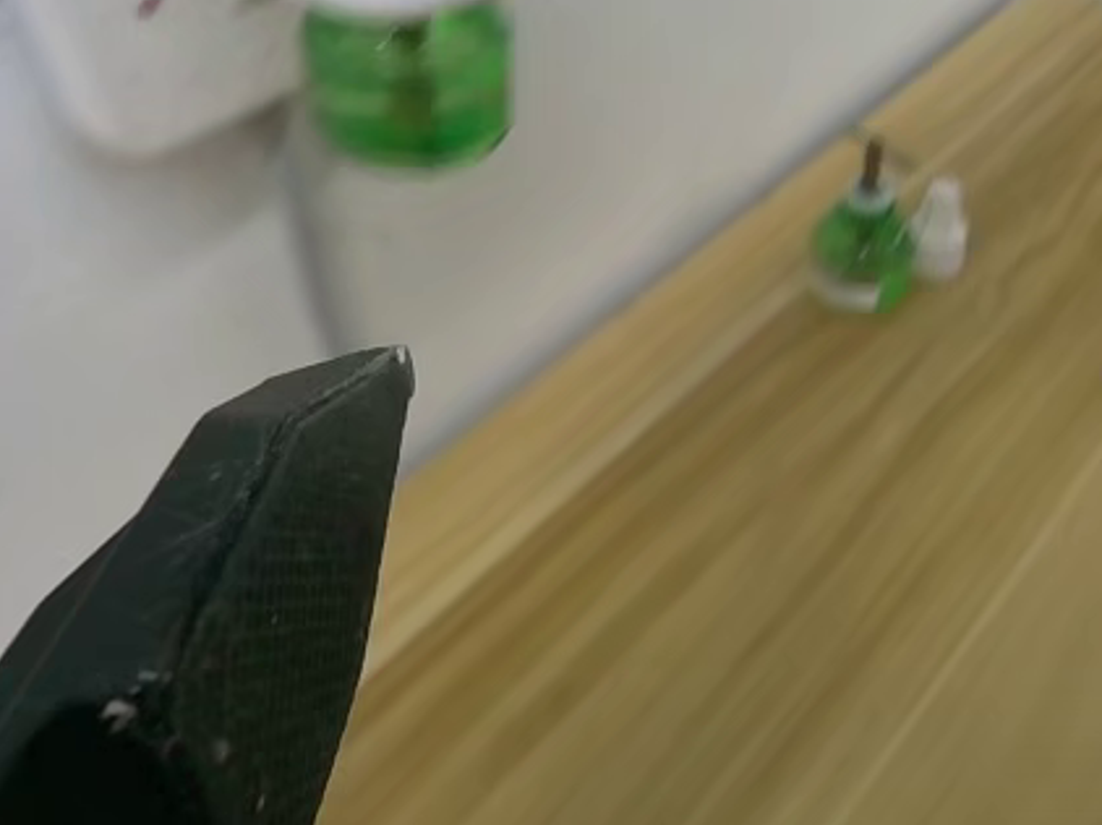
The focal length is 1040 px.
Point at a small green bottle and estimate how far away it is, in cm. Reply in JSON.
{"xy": [865, 246], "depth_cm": 42.0}
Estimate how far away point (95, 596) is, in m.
0.062
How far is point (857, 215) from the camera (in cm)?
41.6
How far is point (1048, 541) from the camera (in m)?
0.345
